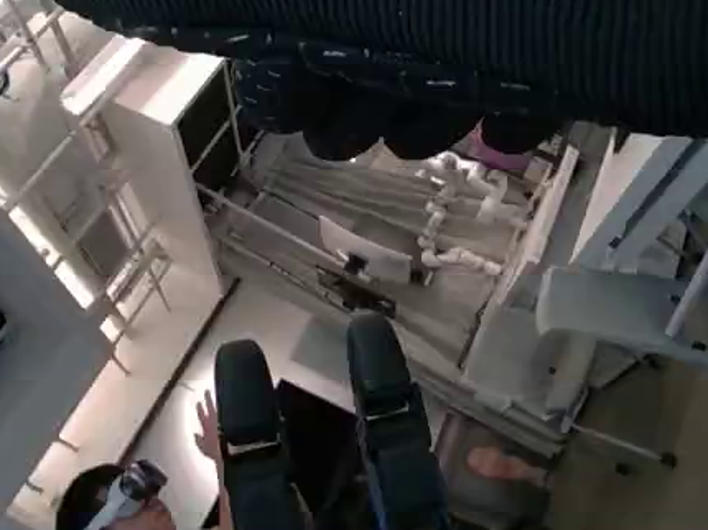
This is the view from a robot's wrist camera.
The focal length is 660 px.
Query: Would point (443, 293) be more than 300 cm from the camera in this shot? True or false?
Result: True.
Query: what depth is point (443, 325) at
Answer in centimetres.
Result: 480
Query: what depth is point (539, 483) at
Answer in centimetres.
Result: 424
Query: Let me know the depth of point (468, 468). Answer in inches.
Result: 172
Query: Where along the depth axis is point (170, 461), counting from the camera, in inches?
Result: 173
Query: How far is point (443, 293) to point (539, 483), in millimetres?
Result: 1413
